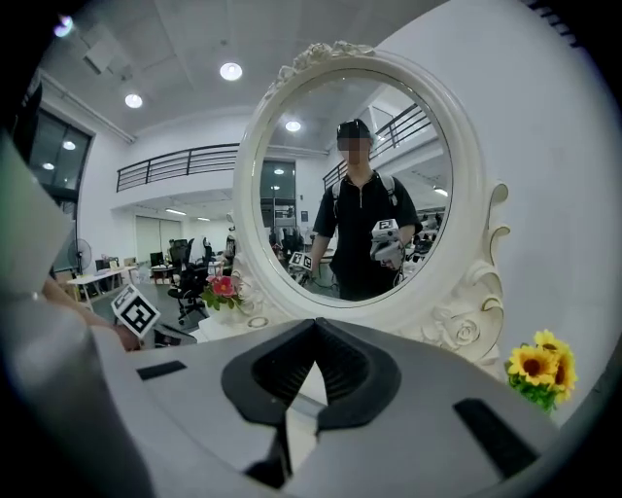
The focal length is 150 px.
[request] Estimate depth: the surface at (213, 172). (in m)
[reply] Approximately 3.116 m
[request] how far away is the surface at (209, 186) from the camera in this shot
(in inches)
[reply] Approximately 122.1 in
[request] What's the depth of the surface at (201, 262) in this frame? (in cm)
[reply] Approximately 190.4 cm
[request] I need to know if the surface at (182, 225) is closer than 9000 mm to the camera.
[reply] Yes
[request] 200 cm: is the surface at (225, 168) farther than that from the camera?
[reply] Yes
